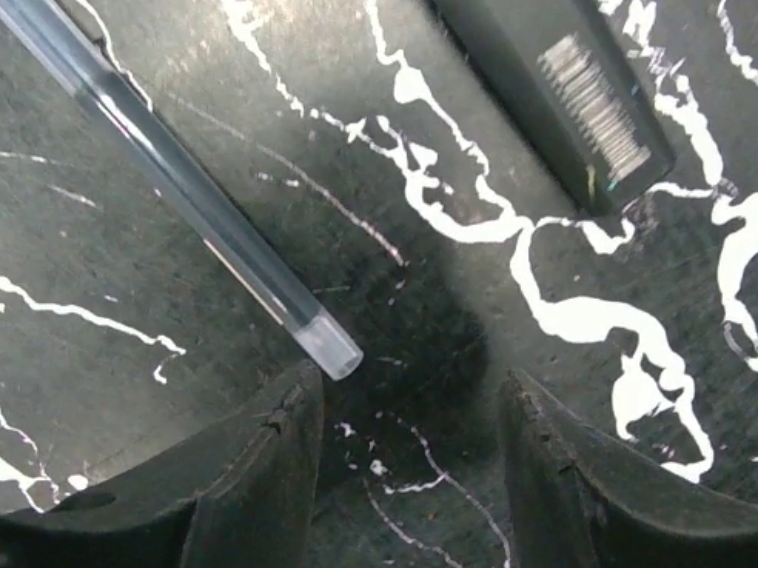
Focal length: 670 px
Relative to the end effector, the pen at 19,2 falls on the left.
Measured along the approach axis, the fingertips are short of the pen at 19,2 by 4.4 cm.
